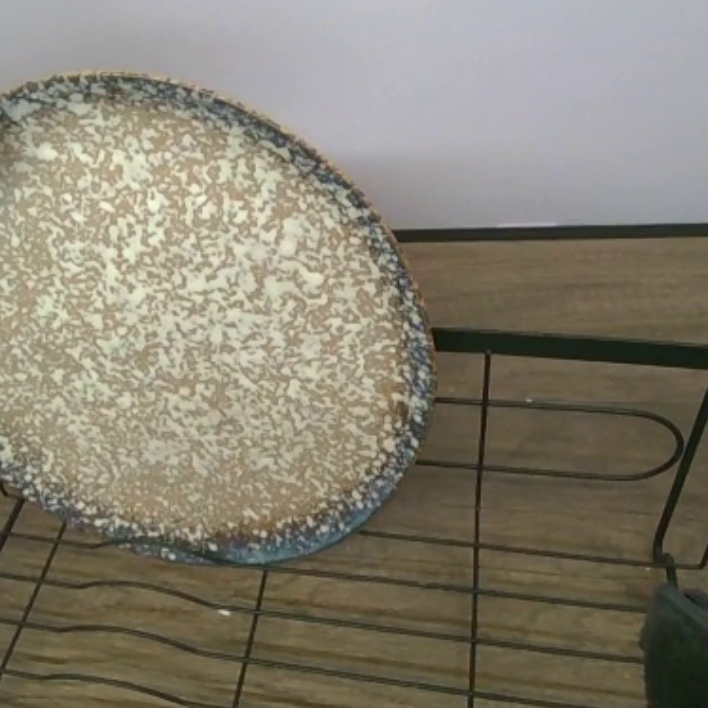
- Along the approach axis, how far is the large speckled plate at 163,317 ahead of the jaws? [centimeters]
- 26.0 centimeters
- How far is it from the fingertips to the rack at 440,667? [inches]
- 12.9 inches
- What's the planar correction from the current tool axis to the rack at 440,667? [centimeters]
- right: 7.6 centimeters, then down: 23.5 centimeters
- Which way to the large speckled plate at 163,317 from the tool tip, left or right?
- left
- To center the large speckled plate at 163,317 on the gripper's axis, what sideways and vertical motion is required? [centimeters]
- left: 6.5 centimeters, then down: 5.6 centimeters
